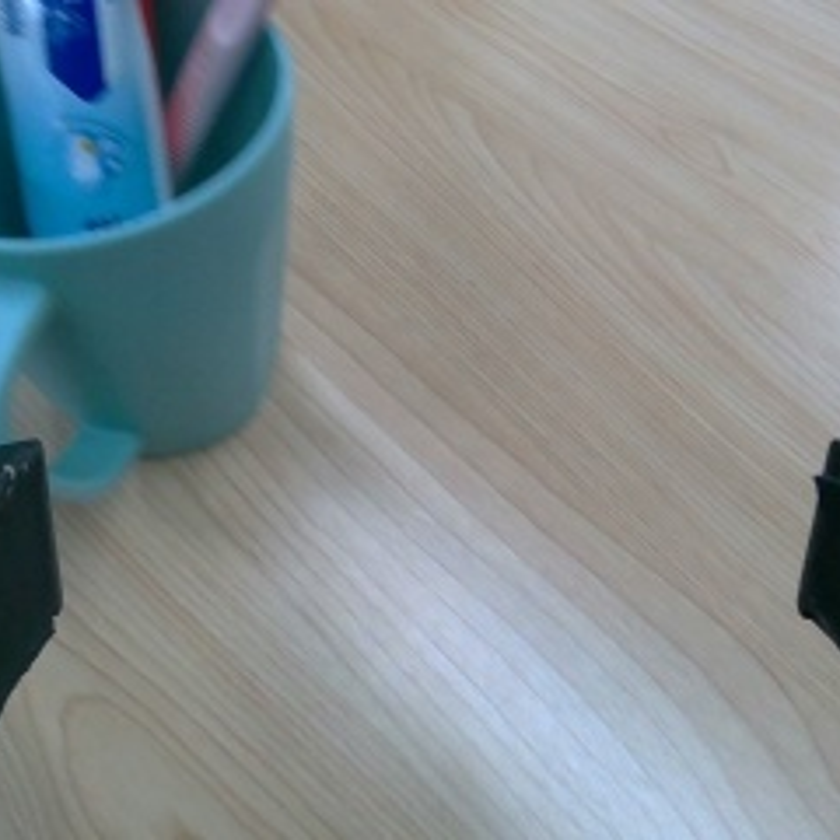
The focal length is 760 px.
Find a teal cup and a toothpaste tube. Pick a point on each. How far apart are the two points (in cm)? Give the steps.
Teal cup: pixel (127, 313), depth ≈ 15.4 cm
Toothpaste tube: pixel (68, 43), depth ≈ 14.4 cm
Offset across the image ≈ 5.1 cm
Depth offset = 15.4 - 14.4 = 1.0 cm
Straight-line distance = √(offset across the image² + depth offset²) = √(5.1² + 1.0²) = 5.2 cm
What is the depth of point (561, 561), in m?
0.21
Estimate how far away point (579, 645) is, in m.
0.20
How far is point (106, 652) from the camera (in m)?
0.20
